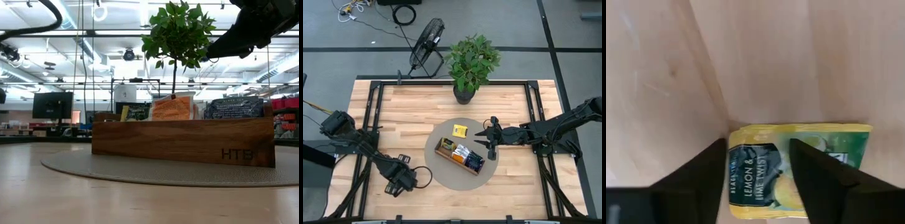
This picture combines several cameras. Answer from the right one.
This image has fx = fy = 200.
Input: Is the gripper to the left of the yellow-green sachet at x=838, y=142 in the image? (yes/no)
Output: yes
